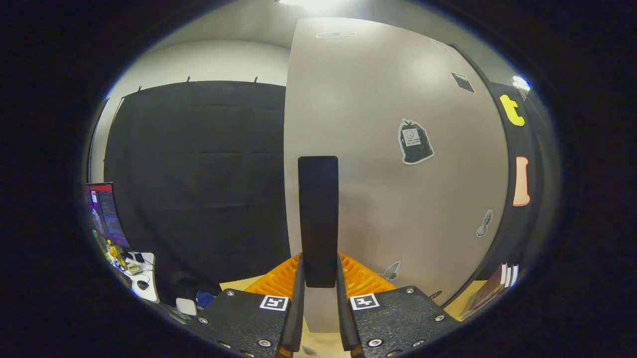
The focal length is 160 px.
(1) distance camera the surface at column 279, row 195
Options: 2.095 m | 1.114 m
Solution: 1.114 m
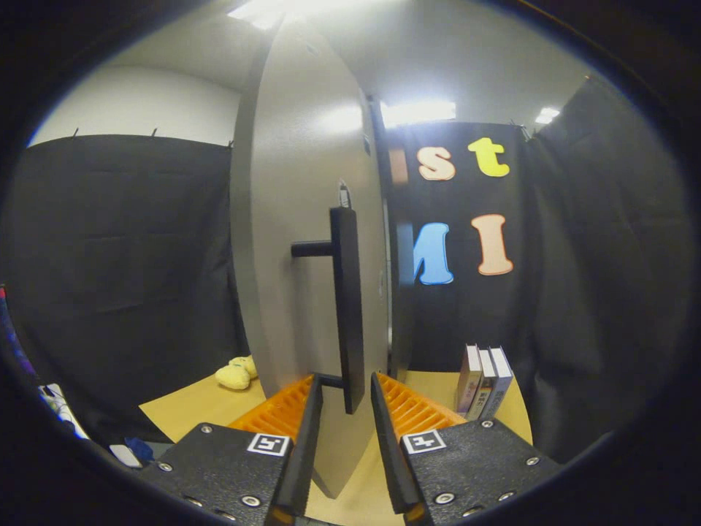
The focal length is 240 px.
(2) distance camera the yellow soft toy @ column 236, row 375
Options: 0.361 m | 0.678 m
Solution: 0.678 m
